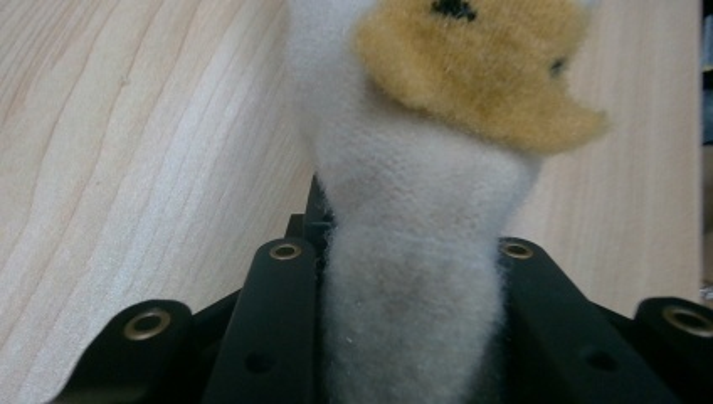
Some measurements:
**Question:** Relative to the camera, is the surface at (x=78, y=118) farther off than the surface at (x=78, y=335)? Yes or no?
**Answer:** yes

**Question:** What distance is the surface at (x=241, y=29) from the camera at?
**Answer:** Roughly 5.9 in.

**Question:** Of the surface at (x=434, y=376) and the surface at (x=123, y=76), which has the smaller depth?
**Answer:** Pretty sure it's the surface at (x=434, y=376).

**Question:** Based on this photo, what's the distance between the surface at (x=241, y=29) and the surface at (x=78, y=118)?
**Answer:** Around 2.7 in, point to point.

